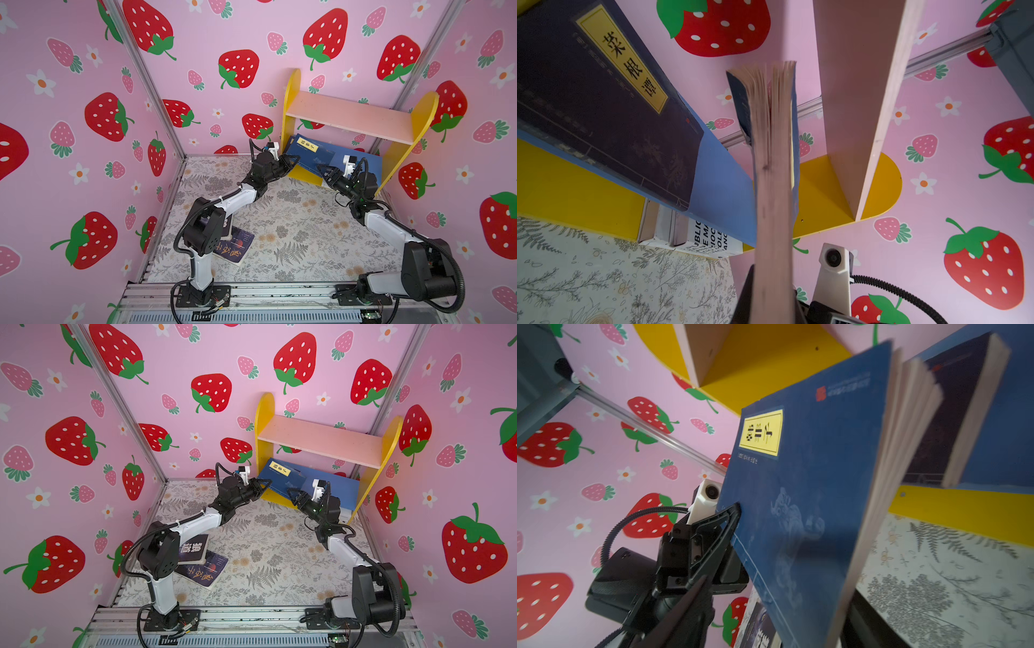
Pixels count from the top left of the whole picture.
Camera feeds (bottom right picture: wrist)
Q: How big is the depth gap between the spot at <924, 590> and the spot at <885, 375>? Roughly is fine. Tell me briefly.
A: The spot at <924, 590> is 0.19 meters farther back.
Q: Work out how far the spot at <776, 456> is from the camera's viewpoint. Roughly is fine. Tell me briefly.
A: It's roughly 0.14 meters from the lens.
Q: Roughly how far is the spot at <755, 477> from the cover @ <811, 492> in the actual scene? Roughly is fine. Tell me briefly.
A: Estimated: 0.08 meters.
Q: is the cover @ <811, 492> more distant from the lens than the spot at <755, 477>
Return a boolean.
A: false
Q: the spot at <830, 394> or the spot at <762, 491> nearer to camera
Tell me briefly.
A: the spot at <830, 394>
